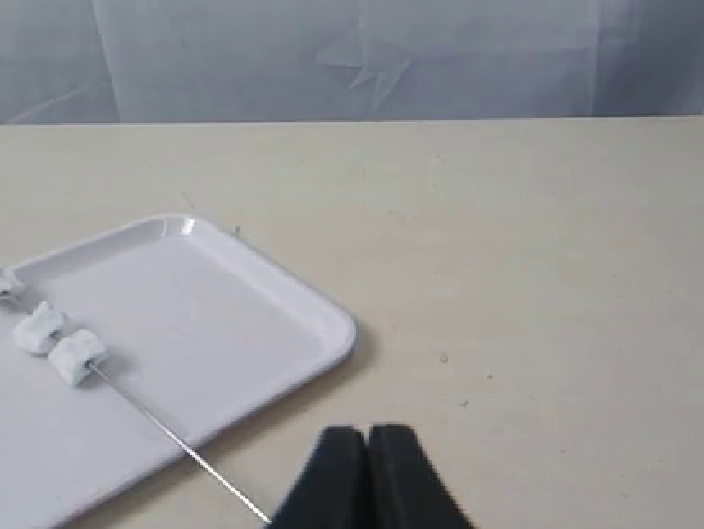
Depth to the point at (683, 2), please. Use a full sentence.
The estimated depth of the point at (683, 2) from the camera is 70.7 cm.
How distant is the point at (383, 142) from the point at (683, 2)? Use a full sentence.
distance from the point at (683, 2) to the point at (383, 142) is roughly 30.5 cm
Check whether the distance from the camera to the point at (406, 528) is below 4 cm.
No.
